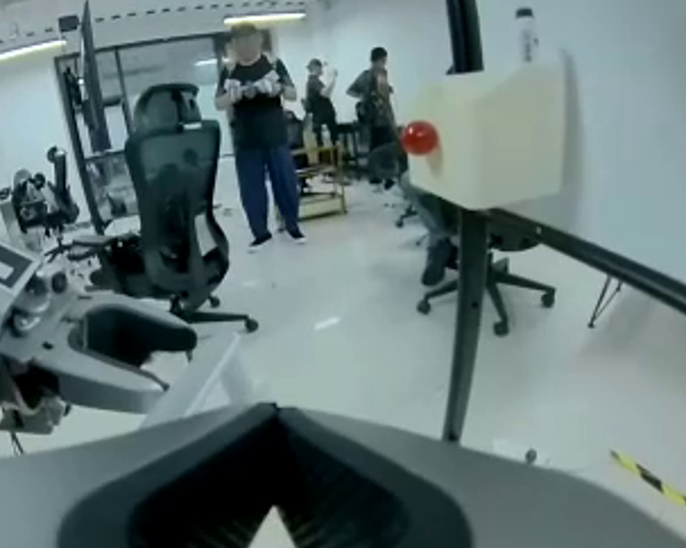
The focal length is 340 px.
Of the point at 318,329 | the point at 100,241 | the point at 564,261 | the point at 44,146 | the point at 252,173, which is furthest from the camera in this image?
the point at 44,146

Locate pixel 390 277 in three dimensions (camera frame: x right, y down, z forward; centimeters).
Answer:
(28.8, 2.2, 209.7)

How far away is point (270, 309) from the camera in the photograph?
1868mm

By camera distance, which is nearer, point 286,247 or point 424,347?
point 424,347

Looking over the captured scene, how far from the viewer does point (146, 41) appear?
3.49 metres

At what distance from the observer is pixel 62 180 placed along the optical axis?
2544 mm

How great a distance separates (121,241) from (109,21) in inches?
172.24

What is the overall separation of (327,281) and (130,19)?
4532 millimetres

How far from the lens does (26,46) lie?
7.934ft

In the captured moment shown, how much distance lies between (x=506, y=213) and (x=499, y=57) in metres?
0.16

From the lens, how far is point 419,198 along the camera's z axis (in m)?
1.61

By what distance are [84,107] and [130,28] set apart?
11.339ft

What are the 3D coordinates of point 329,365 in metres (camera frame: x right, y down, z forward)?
(-0.051, 0.386, 1.441)

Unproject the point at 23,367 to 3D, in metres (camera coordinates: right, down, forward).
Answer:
(-0.205, 0.070, 0.165)

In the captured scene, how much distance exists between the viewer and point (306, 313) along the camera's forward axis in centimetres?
181.3

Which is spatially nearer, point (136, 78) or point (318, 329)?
point (318, 329)

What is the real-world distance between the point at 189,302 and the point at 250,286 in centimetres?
81.3

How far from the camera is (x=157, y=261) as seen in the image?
115.8 centimetres

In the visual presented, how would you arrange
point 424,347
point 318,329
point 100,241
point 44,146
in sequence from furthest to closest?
point 44,146 > point 318,329 > point 424,347 > point 100,241

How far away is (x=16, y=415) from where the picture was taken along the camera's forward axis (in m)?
0.19

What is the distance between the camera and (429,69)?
11.554 ft

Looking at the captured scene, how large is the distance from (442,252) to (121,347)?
1.65 m

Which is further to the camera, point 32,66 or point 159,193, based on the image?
point 32,66
